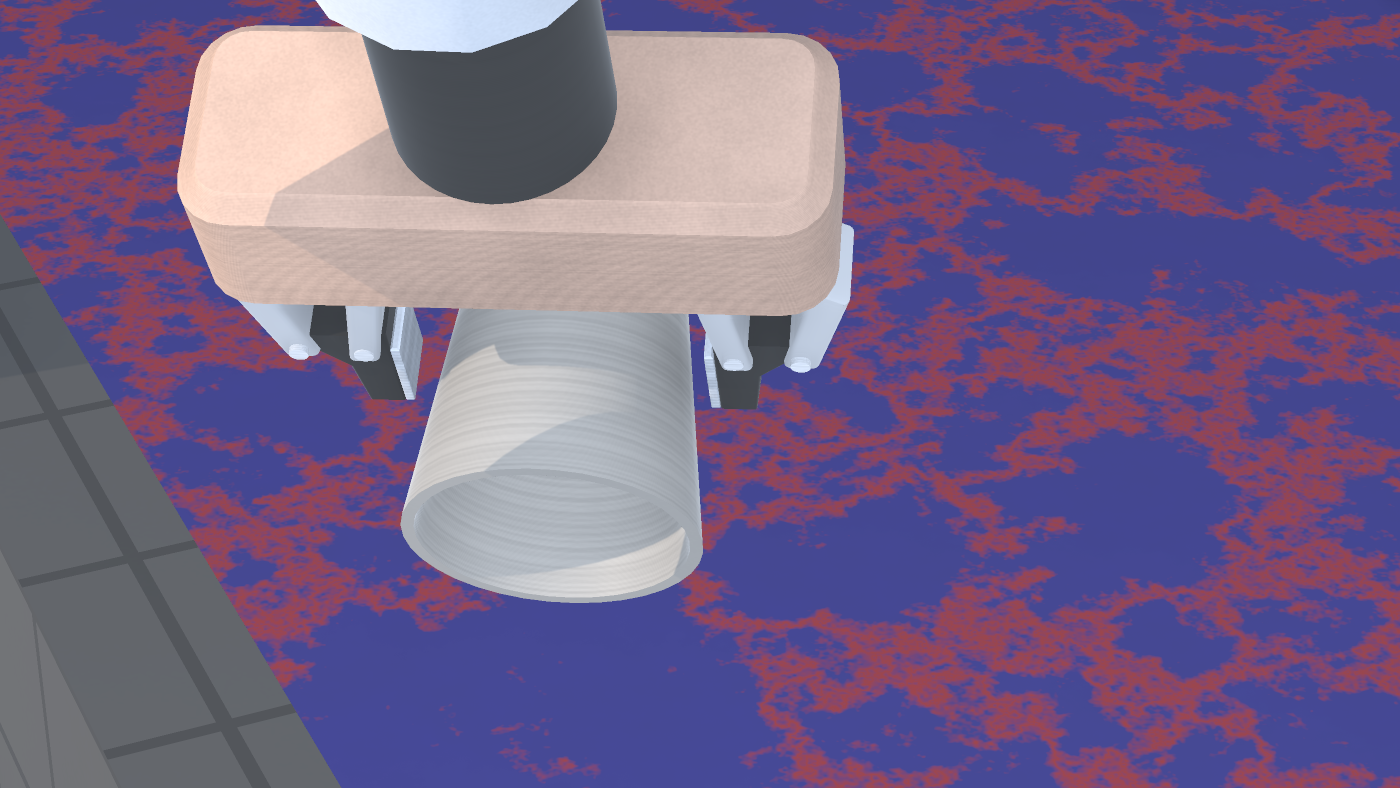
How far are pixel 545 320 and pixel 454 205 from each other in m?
0.085

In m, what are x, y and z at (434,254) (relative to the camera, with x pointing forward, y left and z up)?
(0.651, 0.054, 0.029)

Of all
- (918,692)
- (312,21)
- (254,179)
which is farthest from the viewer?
(312,21)

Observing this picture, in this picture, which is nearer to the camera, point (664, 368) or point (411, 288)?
point (411, 288)

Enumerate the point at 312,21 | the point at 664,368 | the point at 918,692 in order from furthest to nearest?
1. the point at 312,21
2. the point at 918,692
3. the point at 664,368

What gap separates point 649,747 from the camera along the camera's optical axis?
98.41 inches

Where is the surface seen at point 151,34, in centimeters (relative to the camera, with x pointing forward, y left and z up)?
(369.0, 63.5, 41.6)

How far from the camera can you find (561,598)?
29.78 inches

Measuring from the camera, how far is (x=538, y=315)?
0.723 m

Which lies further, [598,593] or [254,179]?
[598,593]

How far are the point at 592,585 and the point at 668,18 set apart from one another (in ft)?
9.932

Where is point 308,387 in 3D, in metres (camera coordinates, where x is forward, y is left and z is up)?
(2.985, 0.367, 0.006)

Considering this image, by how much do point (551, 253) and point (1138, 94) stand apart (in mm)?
2984

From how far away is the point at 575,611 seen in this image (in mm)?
2664

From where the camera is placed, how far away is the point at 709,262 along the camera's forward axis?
0.646 meters

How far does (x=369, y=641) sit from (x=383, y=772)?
0.592ft

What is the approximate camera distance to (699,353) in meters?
3.047

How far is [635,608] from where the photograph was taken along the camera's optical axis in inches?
105.06

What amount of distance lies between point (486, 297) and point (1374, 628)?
208.9 centimetres

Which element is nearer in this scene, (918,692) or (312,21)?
(918,692)

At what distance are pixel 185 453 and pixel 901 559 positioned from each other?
66.0 cm

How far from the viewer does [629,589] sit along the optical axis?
0.751m

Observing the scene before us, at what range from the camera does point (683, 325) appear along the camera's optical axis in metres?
0.744
